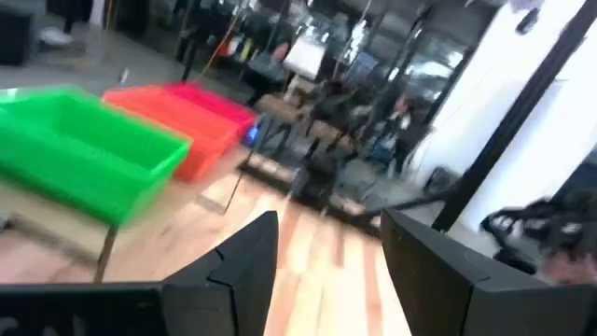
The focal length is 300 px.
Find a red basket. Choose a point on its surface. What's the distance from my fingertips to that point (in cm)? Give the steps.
Where the fingertips would meet: at (329, 224), depth ≈ 11.0 cm
Red basket: at (225, 107), depth ≈ 57.6 cm
Ahead = object depth - fingertip depth = 57.6 - 11.0 = 46.6 cm
Right of the fingertips ≈ -15.5 cm
Down from the fingertips ≈ -14.0 cm
Straight-line distance = sqrt(ahead^2 + right^2 + down^2) = sqrt(46.6^2 + (-15.5)^2 + (-14.0)^2) = 51.1 cm
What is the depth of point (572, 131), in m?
3.679
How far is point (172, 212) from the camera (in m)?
0.352
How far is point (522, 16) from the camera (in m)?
3.732
